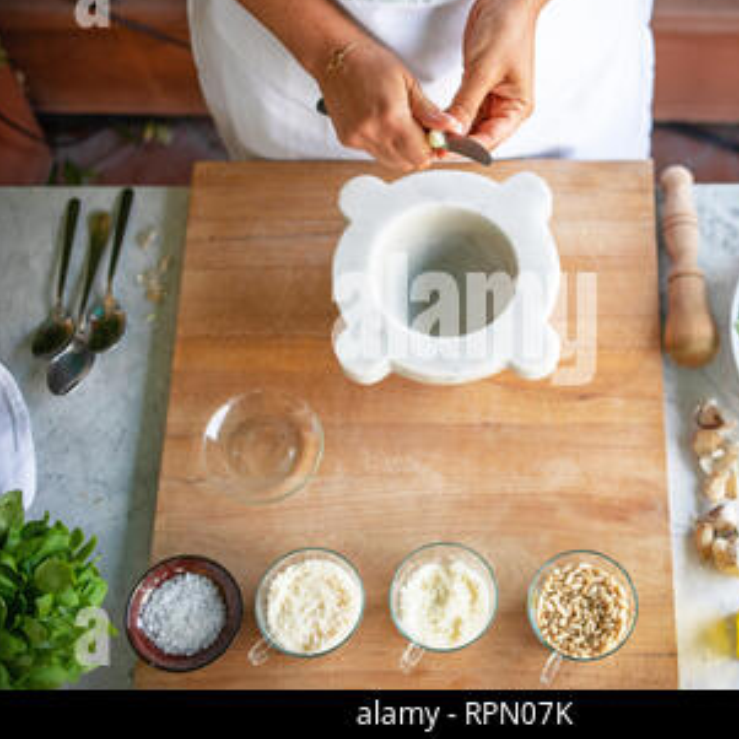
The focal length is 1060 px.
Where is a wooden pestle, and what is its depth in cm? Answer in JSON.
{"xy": [686, 276], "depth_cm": 101.5}
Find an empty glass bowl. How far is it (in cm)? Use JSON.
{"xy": [261, 445], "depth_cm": 98.7}
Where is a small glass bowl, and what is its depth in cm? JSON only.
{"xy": [536, 595], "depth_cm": 91.8}
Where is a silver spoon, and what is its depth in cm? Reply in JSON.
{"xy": [79, 342], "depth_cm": 104.4}
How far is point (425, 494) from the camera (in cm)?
96.7
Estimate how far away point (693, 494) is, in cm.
100.3
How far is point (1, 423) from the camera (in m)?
0.993
